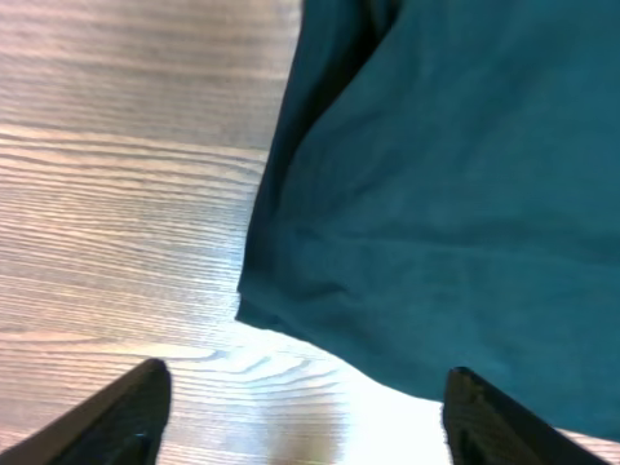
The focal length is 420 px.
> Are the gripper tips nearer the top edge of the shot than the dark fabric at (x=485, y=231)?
no
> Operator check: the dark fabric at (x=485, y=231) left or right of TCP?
right
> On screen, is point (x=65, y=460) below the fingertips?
yes
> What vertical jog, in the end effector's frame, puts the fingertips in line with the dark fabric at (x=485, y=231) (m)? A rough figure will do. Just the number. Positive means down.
0.04
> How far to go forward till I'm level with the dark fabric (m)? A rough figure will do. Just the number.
0.17
